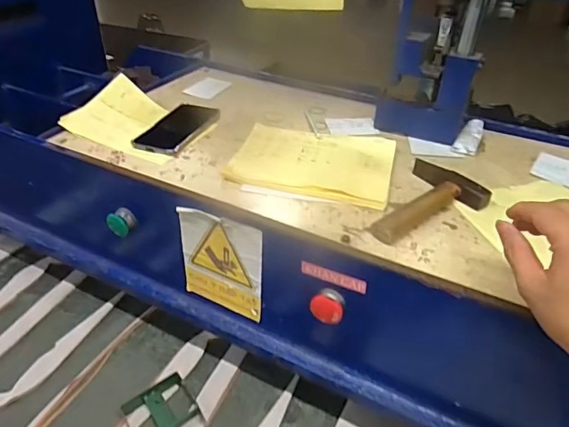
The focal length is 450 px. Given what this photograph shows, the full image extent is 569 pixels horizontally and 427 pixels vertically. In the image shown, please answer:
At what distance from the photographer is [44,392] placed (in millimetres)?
687

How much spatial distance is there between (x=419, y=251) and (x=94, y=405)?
0.53m

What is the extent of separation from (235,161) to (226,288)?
183 mm

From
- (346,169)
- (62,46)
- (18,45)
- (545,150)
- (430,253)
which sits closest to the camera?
(430,253)

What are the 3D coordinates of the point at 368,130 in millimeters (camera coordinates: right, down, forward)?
(144, -142, 768)

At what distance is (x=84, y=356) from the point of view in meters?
0.74

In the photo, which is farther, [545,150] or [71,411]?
[545,150]

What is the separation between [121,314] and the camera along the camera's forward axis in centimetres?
81.0

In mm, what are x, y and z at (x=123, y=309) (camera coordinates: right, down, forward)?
(-296, 176, 817)

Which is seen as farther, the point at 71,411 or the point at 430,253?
the point at 71,411

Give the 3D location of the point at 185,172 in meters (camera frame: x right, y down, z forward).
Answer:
(-0.142, -0.059, 0.639)

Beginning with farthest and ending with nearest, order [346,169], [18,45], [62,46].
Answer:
[62,46] > [18,45] > [346,169]

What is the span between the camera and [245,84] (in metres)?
0.93

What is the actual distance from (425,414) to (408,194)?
28.3cm

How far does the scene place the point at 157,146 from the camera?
0.68 m

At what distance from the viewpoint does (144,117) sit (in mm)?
766

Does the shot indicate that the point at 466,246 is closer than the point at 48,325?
Yes

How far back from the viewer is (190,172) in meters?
0.64

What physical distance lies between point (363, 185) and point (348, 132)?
0.605 ft

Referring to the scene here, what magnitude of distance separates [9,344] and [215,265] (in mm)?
419

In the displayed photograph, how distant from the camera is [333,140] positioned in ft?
2.31

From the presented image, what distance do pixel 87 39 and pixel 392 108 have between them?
2.566ft

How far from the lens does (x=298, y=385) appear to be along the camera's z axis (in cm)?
69.9
